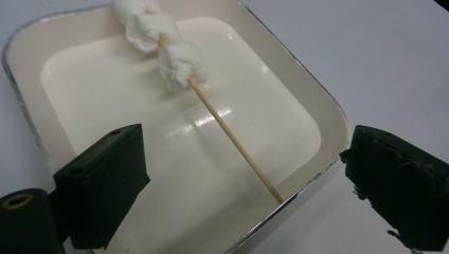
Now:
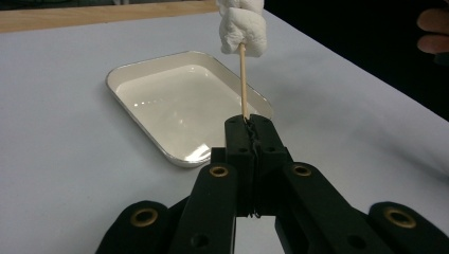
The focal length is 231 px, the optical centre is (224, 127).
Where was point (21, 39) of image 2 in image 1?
out of view
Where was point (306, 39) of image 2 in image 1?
out of view
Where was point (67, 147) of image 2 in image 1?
out of view
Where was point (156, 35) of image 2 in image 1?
out of view
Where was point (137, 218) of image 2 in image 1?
on the gripper
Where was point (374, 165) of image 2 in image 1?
out of view
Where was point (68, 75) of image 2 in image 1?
out of view
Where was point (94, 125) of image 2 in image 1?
out of view
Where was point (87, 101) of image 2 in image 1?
out of view
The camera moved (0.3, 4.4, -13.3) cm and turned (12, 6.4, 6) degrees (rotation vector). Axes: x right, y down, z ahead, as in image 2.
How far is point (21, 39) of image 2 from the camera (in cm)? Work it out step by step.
In image 1: out of view, so can't triangulate
Estimated depth ≈ 27.0 cm
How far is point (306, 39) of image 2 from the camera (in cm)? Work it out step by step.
In image 1: out of view, so can't triangulate
Estimated depth ≈ 53.0 cm
